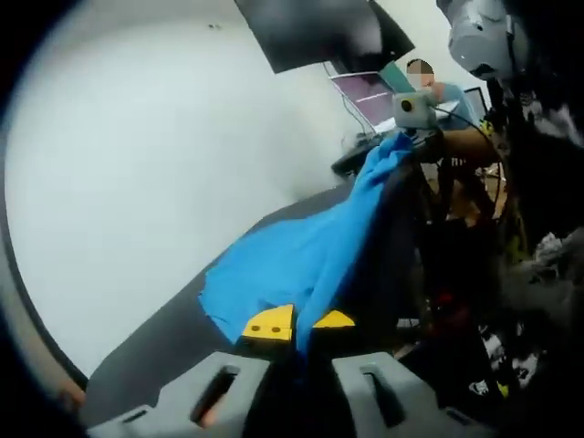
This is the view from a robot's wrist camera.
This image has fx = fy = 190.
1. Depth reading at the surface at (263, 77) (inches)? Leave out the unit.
43.3
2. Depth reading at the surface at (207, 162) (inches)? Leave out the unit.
30.6
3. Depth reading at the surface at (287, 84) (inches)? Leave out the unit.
49.5
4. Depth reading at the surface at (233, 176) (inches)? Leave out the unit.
33.8
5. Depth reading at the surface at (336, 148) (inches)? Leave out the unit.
59.3
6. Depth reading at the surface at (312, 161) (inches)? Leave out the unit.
50.0
